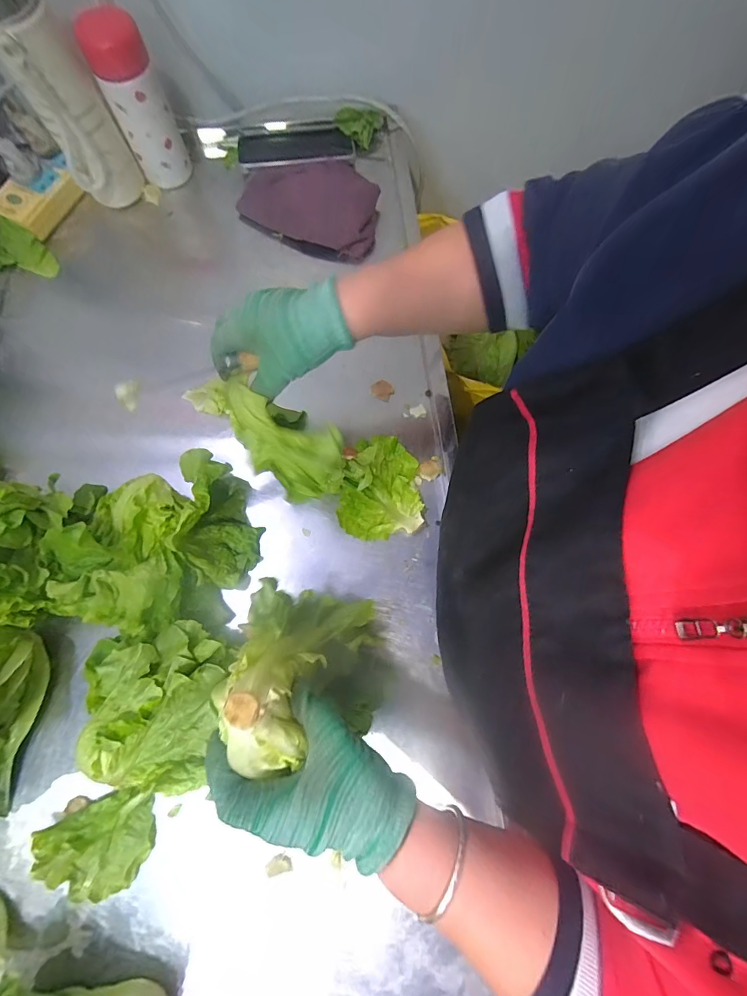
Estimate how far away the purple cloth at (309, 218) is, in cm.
56.0
